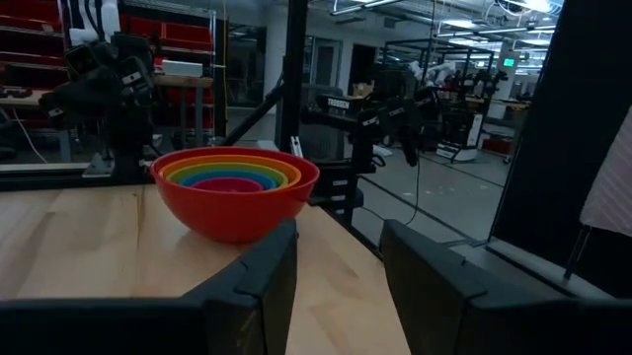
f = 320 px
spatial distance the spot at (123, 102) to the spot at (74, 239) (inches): 9.1
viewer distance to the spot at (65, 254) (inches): 16.7
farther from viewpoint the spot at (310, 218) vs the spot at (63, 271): spot at (310, 218)
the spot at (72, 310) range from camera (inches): 1.3
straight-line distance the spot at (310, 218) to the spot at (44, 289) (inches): 15.4
